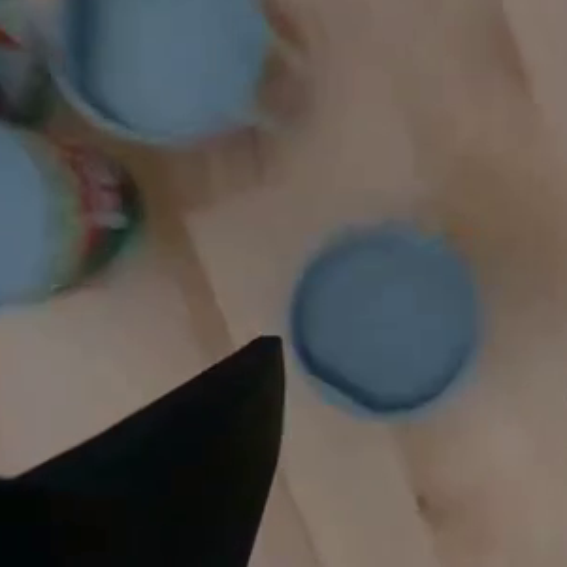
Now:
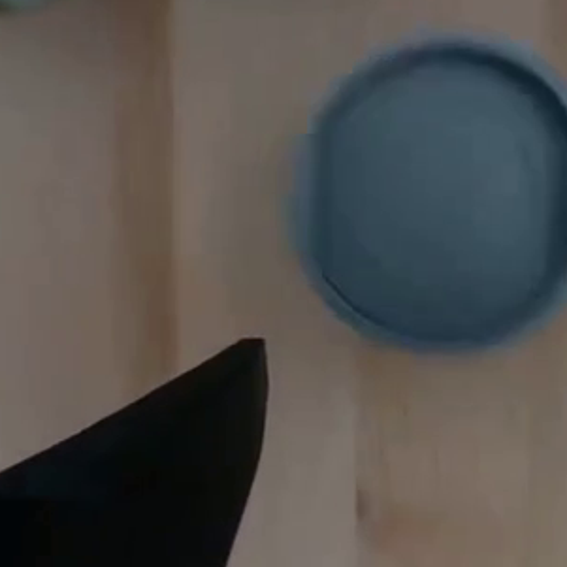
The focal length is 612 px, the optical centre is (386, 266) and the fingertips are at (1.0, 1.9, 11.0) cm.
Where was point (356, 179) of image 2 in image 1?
[325, 324]
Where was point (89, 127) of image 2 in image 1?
[176, 332]
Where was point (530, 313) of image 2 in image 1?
[457, 368]
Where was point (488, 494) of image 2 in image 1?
[504, 473]
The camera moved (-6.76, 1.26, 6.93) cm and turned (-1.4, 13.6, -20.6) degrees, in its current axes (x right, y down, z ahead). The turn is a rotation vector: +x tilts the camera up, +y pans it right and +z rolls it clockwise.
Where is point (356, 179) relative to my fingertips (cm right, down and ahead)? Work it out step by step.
In image 1: (325, 324)
Lens distortion: small
Without the rotation = (325, 324) rotated by (1.4, -13.6, 20.6) degrees = (160, 259)
Disparity in x = 160 − 356 = -196 px
Pixels from centre = 160 − 386 = -226 px
Depth = (focal length × move right − pixels from centre × move ahead) / disparity = (612 × (-6.76) − (-226) × 6.93) / (-196) = (-4137.12 − (-1566.18)) / (-196) = -2570.94 / (-196) = 13.1 cm
Right of the camera = (x − centre x) × depth / focal length = (356 − 386) × 13.1 / 612 = -0.6 cm
Down from the camera = (y − centre y) × depth / focal length = (179 − 266) × 13.1 / 612 = -1.9 cm
From the fingertips = (right, down, depth) − fingertips = (-0.6, -1.9, 13.1) − (1.0, 1.9, 11.0) = (-1.6, -3.8, 2.1) cm
Between the fingers? no
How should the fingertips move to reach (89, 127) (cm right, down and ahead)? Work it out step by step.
In image 1: (176, 332)
Lens distortion: small
Without the rotation = (176, 332) rotated by (1.4, -13.6, 20.6) degrees = (-10, 209)
Disparity in x = -10 − 89 = -99 px
Pixels from centre = -10 − 386 = -396 px
Depth = (focal length × move right − pixels from centre × move ahead) / disparity = (612 × (-6.76) − (-396) × 6.93) / (-99) = (-4137.12 − (-2744.28)) / (-99) = -1392.84 / (-99) = 14.1 cm
Right of the camera = (x − centre x) × depth / focal length = (89 − 386) × 14.1 / 612 = -6.8 cm
Down from the camera = (y − centre y) × depth / focal length = (127 − 266) × 14.1 / 612 = -3.2 cm
From the fingertips = (right, down, depth) − fingertips = (-6.8, -3.2, 14.1) − (1.0, 1.9, 11.0) = (-7.8, -5.1, 3.1) cm
Between the fingers? no
